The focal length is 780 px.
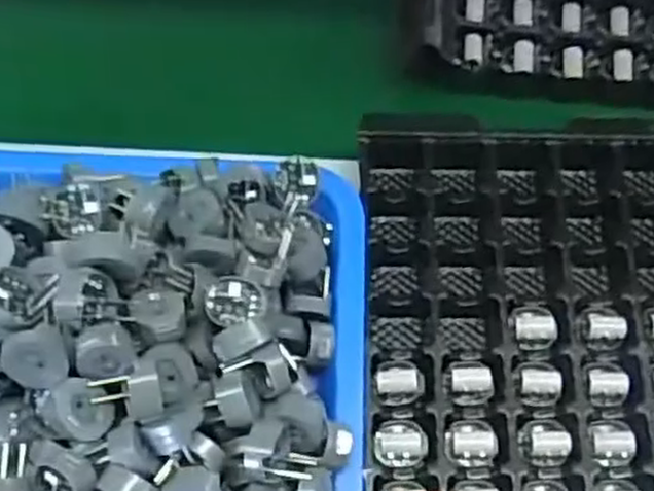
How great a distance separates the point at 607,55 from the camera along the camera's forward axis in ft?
1.744

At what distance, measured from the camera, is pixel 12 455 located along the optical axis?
1.137 feet

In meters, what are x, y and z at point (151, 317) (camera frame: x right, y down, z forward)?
(-0.082, 0.036, 0.372)

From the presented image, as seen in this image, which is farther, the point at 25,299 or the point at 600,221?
the point at 600,221

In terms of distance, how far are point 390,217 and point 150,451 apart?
8.07 inches

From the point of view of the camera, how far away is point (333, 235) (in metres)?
0.441

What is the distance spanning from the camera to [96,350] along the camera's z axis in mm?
352

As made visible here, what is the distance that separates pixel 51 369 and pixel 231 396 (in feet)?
0.262

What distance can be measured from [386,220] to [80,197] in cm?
17.4

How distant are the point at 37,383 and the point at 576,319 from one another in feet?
0.926

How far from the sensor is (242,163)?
442 millimetres

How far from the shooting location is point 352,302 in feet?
1.375

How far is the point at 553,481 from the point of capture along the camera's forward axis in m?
0.389

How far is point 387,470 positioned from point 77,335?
16.4cm

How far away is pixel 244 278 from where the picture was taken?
1.293 ft

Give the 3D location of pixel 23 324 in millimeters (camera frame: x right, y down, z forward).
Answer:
(-134, 37, 352)

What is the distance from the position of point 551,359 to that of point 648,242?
110 millimetres

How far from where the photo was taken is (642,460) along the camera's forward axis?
391mm

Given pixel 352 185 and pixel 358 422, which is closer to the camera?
pixel 358 422

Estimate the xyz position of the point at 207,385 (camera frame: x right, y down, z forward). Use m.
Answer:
(-0.057, 0.069, 0.371)
